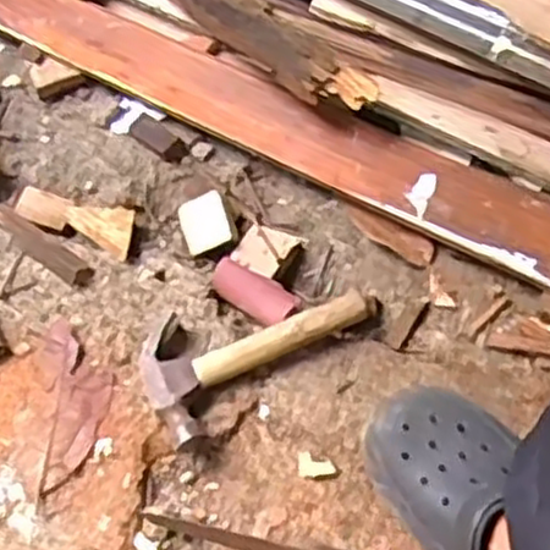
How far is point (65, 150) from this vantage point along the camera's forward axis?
3.348 feet

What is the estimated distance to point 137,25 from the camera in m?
1.058

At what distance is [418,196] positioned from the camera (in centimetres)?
89.4

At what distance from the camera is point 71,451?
827 mm

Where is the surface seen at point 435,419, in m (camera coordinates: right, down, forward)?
(0.134, 0.120, 0.754)

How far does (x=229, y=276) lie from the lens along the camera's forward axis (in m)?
0.910

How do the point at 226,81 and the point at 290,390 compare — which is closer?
the point at 290,390

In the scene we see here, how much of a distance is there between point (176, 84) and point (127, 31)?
113 mm

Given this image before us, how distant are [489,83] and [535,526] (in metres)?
0.476

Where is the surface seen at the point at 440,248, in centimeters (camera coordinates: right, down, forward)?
(16.8, -2.7, 90.8)

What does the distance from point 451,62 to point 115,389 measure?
48.2 cm

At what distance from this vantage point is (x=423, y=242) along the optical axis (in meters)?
0.911

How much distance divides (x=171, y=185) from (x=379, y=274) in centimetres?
25.9

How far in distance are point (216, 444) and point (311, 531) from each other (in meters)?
0.115

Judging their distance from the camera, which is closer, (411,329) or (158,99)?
(411,329)

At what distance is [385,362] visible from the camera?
847 mm

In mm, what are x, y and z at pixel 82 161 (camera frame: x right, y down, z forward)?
(-215, -127, 1014)

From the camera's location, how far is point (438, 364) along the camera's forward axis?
2.768 feet

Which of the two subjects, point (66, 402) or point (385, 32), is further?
point (385, 32)

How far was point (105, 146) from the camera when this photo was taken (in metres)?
1.020
